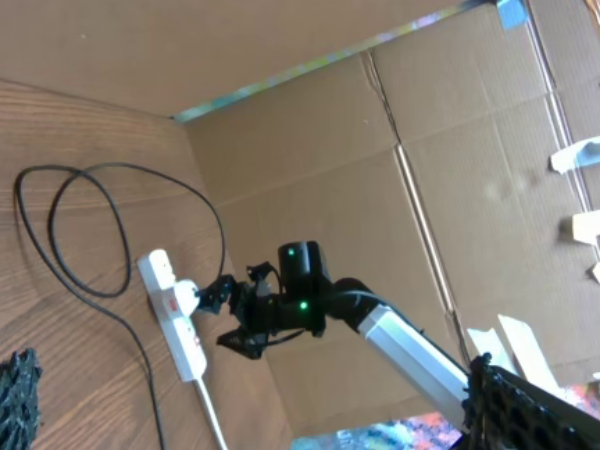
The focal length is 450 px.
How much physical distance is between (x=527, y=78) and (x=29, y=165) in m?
0.910

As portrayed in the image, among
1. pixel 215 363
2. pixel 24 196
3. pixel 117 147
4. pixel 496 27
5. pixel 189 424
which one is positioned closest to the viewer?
pixel 24 196

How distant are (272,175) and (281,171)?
0.022 metres

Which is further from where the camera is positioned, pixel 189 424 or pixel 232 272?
pixel 232 272

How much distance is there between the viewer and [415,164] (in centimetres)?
99.4

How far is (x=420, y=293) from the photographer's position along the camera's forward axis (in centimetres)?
103.0

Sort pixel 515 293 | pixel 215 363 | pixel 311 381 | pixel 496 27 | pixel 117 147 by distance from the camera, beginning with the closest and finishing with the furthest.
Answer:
pixel 117 147 → pixel 215 363 → pixel 496 27 → pixel 515 293 → pixel 311 381

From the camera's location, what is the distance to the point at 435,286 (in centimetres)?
102.4

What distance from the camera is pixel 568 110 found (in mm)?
936

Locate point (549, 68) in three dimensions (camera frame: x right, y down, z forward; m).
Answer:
(0.487, -0.307, 0.929)

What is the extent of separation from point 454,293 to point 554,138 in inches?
14.71

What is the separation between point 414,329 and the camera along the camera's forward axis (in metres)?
0.629

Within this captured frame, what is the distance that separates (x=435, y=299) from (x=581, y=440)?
100.1 centimetres

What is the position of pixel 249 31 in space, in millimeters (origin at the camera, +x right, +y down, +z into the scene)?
(-75, -283, 653)

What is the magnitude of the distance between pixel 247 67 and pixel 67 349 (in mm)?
569

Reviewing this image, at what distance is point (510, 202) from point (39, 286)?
890 millimetres

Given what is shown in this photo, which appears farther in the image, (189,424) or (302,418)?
(302,418)

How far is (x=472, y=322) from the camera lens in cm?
102.6

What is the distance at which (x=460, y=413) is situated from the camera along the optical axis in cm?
56.8

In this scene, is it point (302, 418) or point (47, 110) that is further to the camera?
point (302, 418)

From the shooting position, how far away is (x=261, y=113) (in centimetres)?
102.2

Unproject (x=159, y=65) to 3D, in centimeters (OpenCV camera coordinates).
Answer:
(-21.0, -23.6, 65.0)

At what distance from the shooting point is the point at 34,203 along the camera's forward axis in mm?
486
